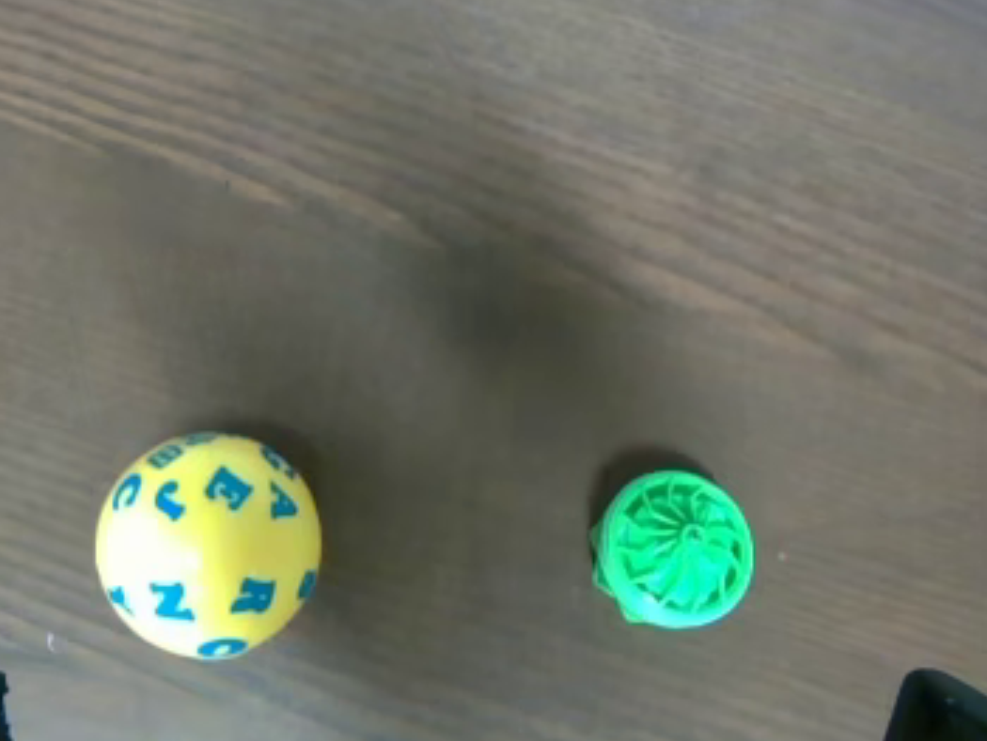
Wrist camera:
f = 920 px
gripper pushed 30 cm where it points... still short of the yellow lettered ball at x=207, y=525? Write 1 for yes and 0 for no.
0

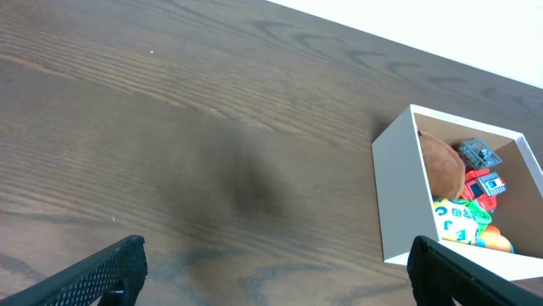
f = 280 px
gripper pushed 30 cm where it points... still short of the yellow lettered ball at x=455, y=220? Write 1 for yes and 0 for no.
0

